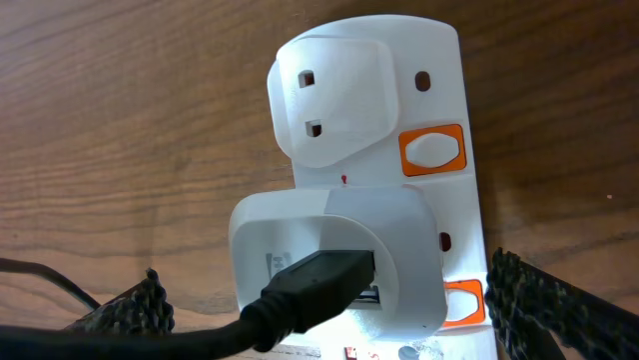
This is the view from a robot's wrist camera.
To point the jaws dead-on at the white adapter near column 366, row 95, how much should they move horizontally and vertically in the gripper's frame? Use millimetres.

Right 17mm, up 51mm.

Estimate the distance between the camera and the white adapter near column 366, row 95. Use millimetres.

~112mm.

